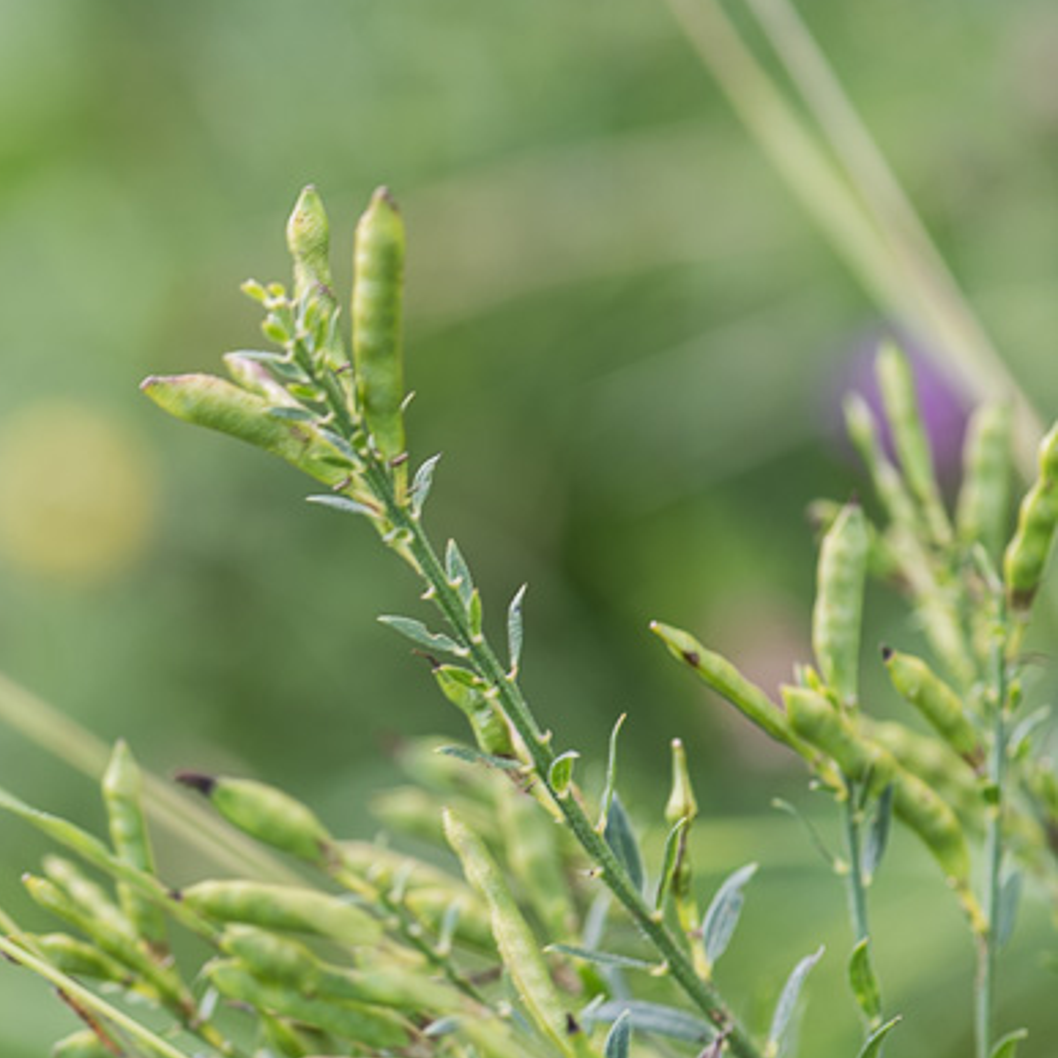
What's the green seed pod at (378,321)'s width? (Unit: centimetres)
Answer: 0.4
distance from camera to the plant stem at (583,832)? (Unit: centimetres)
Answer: 24.5
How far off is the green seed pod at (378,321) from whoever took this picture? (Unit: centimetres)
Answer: 25.2
